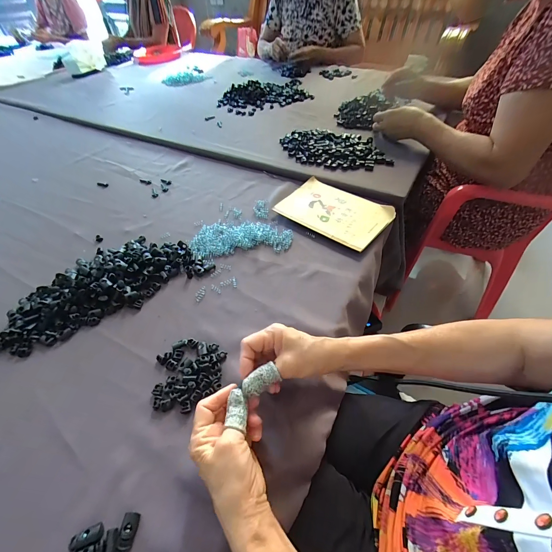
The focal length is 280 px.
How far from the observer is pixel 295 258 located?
0.508 meters

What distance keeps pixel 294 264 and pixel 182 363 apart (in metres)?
0.241

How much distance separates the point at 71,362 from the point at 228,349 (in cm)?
22.4

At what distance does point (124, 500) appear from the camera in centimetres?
28.9

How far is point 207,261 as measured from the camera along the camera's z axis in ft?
1.685

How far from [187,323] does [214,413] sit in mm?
163

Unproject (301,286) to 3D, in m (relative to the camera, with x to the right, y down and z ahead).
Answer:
(0.043, 0.017, 0.468)

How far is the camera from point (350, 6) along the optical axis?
1163mm

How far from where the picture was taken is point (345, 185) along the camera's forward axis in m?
0.633

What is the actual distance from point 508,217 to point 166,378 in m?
0.828

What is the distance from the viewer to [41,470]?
0.312 meters

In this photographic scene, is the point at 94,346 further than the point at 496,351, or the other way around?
the point at 94,346

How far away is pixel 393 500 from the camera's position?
0.297m

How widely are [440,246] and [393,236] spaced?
11.00 inches

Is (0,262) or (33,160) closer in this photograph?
(0,262)

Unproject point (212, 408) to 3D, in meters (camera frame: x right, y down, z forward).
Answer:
(-0.067, 0.141, 0.299)

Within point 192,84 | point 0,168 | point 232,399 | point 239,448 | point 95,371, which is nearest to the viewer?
point 239,448

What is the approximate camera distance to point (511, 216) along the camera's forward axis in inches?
27.03

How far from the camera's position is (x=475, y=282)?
129.9 centimetres

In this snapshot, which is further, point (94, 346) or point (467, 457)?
point (94, 346)

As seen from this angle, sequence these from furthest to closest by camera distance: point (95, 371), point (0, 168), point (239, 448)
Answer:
1. point (0, 168)
2. point (95, 371)
3. point (239, 448)

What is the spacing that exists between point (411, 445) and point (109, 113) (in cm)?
138.1

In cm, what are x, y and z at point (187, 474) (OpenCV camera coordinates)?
(-9.5, 21.3, 30.3)
